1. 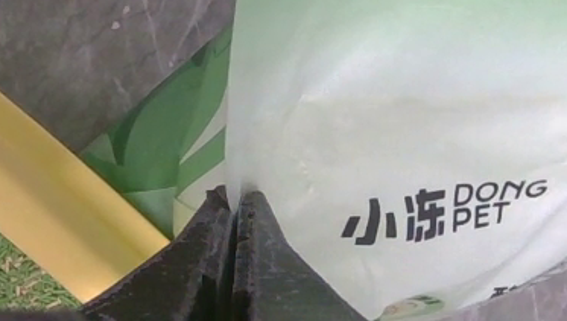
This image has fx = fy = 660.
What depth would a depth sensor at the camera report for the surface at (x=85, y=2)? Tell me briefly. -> Close to 13.2 inches.
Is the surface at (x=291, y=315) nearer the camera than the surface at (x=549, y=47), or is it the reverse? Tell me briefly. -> The nearer one is the surface at (x=291, y=315).
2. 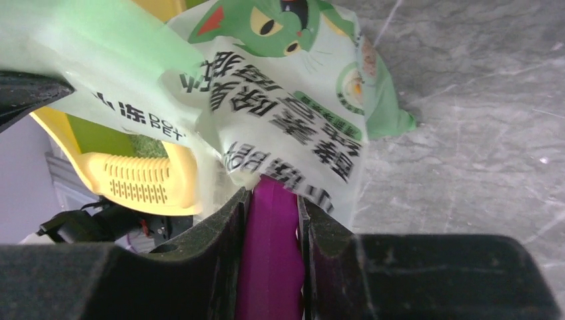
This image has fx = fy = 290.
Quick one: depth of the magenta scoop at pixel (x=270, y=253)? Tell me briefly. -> Roughly 4.0 inches from the viewpoint.
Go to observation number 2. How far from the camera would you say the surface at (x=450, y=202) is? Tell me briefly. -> The camera is 11.8 inches from the surface at (x=450, y=202).
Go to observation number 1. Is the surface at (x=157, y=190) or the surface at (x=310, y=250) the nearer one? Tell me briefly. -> Pretty sure it's the surface at (x=310, y=250).
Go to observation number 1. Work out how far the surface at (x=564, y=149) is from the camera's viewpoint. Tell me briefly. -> Its depth is about 7.4 inches.
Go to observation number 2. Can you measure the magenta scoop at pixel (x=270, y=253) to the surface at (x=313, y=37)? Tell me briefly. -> That's roughly 6.2 inches.
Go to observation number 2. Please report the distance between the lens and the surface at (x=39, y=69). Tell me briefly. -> Close to 6.0 inches.
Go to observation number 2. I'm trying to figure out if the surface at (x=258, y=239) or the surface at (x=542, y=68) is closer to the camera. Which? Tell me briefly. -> The closer one is the surface at (x=258, y=239).
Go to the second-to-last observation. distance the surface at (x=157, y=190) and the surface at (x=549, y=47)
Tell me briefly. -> Around 6.6 inches, point to point.
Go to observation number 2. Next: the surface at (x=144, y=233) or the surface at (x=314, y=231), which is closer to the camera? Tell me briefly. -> The closer one is the surface at (x=314, y=231).
